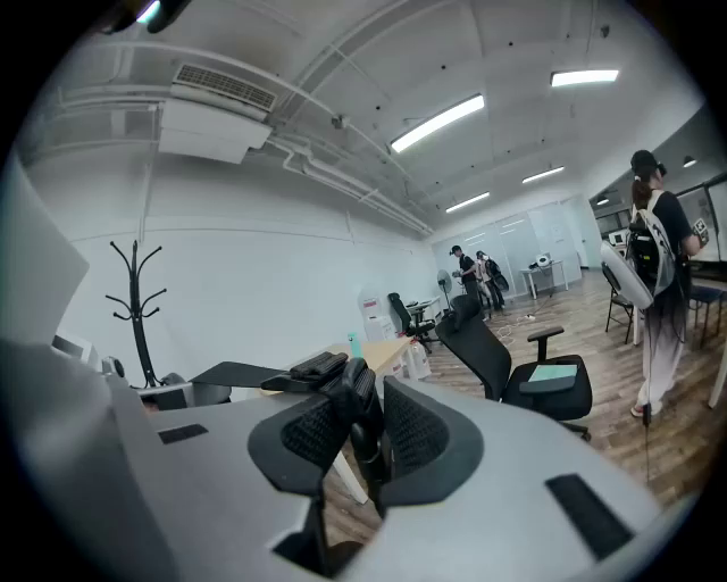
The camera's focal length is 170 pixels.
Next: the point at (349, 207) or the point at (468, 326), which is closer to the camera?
the point at (468, 326)
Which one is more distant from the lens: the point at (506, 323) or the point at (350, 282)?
the point at (506, 323)
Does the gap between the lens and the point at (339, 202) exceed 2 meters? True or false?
true
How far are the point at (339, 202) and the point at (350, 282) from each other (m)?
1.50 meters
